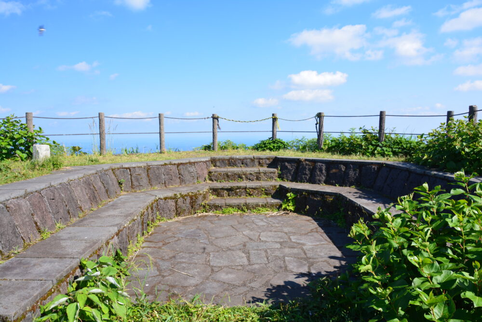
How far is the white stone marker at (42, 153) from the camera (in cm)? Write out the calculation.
Edges: (32, 152), (50, 152)
Real span across the view ~ 30.0 cm
Apparent span = 50 - 32 = 18 px
Focal length ~ 320 px
Distance = focal length * real span / apparent span = 320 * 30.0 / 18 = 533.3 cm
